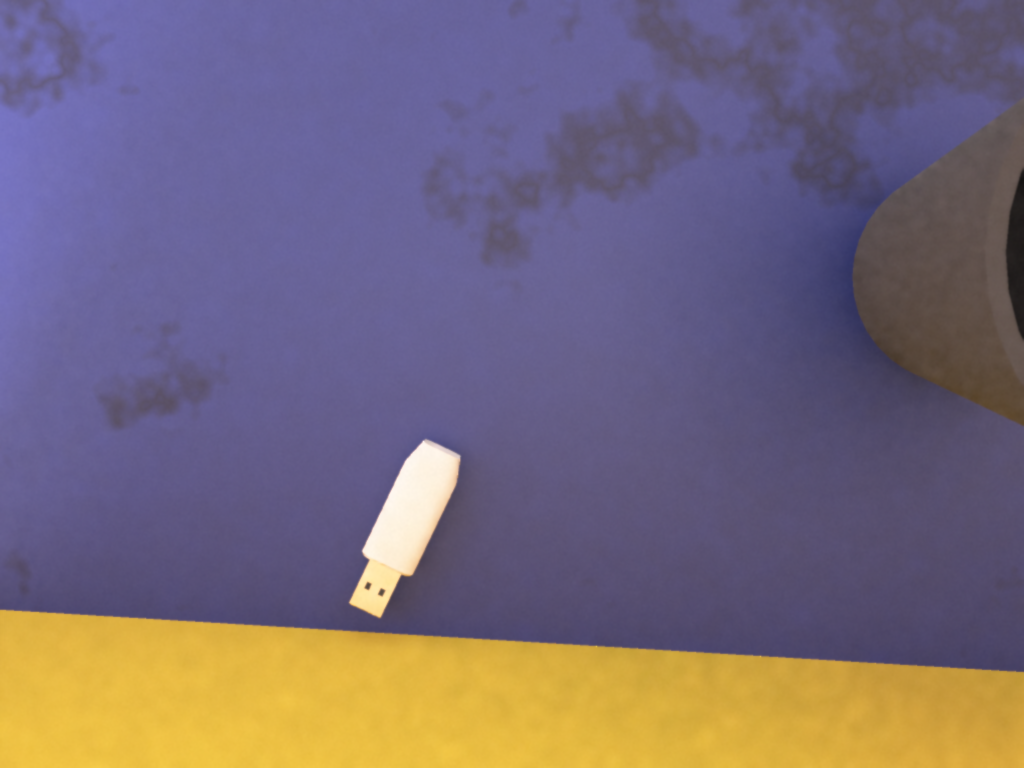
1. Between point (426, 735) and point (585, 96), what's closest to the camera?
point (426, 735)
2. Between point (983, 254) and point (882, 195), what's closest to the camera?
point (983, 254)
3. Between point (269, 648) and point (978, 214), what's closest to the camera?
point (978, 214)
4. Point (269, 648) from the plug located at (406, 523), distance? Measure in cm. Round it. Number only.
4
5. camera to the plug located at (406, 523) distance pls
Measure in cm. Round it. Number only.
29
